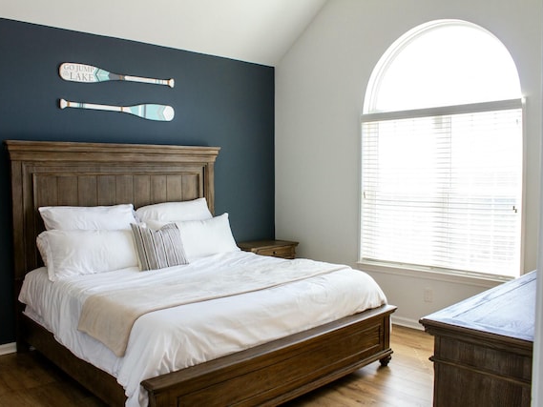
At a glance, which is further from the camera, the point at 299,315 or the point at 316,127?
the point at 316,127

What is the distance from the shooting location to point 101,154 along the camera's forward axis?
411 cm

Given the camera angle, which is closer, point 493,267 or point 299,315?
point 299,315

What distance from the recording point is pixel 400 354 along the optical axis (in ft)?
12.6

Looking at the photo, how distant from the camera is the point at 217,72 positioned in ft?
16.6

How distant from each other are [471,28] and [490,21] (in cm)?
23

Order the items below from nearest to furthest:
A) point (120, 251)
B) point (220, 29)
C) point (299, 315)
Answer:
point (299, 315), point (120, 251), point (220, 29)

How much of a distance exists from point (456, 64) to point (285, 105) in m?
1.85

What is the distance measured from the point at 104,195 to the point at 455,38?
320 centimetres

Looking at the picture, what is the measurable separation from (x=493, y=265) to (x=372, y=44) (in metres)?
2.19

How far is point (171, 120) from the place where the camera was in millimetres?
4697

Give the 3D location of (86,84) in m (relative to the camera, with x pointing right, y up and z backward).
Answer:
(-1.51, 0.97, -4.12)

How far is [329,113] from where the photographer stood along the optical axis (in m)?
5.04

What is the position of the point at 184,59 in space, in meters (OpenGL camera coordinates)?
(-0.82, 1.36, -4.79)

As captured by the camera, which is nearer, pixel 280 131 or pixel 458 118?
pixel 458 118

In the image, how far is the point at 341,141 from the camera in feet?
16.3

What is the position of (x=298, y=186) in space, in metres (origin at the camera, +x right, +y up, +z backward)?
(0.28, 0.18, -5.41)

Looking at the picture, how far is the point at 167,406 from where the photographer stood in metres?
2.31

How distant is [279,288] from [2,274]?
2148mm

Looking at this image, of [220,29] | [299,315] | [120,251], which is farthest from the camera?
[220,29]

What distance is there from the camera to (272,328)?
2860 mm

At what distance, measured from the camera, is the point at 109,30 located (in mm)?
4185

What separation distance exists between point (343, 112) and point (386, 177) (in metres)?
0.77
